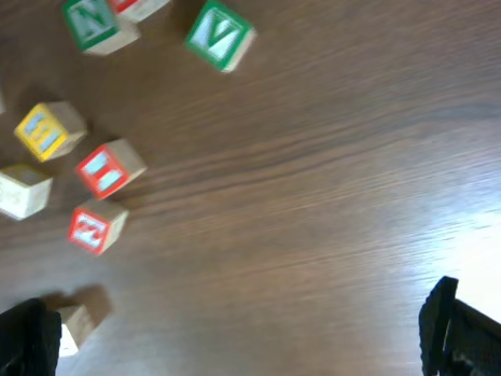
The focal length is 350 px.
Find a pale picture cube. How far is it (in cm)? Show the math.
Location: (21, 184)
Edges: (7, 214), (30, 168)
Span in pixels = √((30 - 7)² + (214 - 168)²) = 51 px
Physical span ≈ 4.1 cm
Depth = focal length · physical span / span in pixels = 350 · 4.1 / 51 = 28.1 cm
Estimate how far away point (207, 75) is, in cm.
24.6
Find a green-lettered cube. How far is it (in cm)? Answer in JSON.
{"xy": [221, 37], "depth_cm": 20.8}
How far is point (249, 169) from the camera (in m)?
0.260
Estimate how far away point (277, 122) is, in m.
0.246
